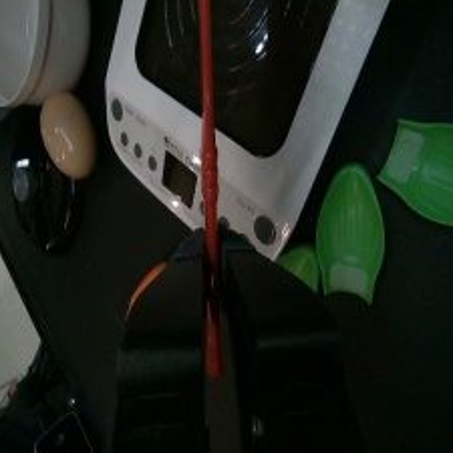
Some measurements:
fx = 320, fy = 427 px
Width-wise, the egg comes in at 3.8 cm.
In this photo, of the white hotplate and the egg, the one closer to the camera is the white hotplate.
